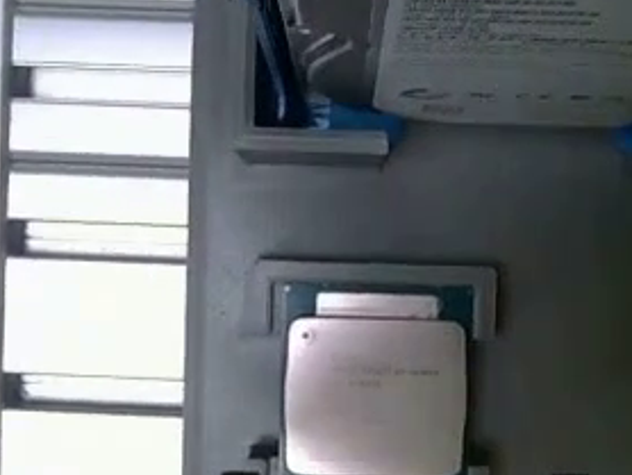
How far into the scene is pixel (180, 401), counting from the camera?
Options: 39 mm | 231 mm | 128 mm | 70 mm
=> 231 mm
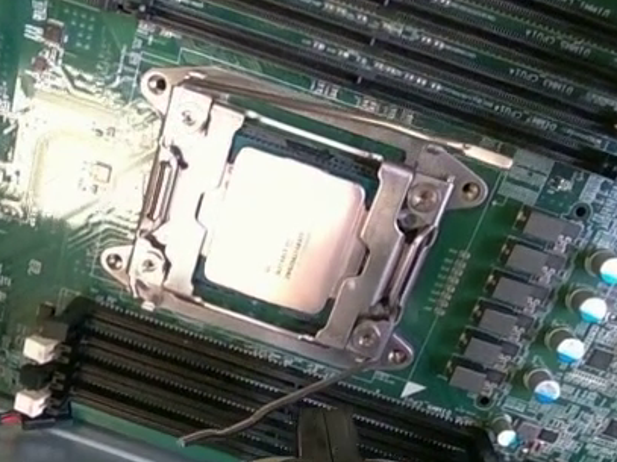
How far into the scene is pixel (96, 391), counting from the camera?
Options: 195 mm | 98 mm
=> 195 mm
